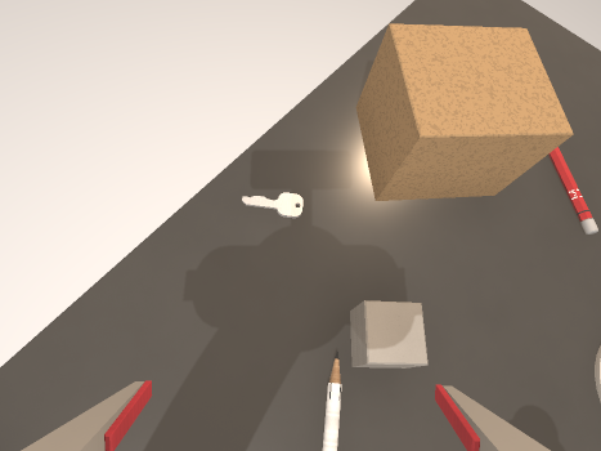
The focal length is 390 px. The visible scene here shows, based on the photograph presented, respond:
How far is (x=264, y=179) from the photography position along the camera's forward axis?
0.30m

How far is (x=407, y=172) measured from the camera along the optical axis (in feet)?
0.87

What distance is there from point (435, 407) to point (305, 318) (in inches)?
3.99

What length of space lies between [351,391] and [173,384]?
0.367ft

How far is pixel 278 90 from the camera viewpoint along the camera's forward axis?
1184 millimetres

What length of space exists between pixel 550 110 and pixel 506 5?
0.24 meters

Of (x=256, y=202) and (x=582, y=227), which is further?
(x=582, y=227)

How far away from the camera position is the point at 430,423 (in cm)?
24.6

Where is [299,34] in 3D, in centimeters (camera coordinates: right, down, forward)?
(-0.4, -63.0, 128.7)

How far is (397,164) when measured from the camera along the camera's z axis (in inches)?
10.25

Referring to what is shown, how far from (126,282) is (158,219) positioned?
0.76m

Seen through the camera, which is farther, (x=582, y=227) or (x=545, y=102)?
(x=582, y=227)

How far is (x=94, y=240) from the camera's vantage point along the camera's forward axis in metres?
0.93

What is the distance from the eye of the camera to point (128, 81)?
1123 mm

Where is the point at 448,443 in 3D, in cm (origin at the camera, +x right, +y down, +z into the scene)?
(9.3, 13.8, 24.3)

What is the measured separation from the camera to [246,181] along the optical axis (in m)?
0.30

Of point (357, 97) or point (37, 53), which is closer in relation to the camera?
point (357, 97)
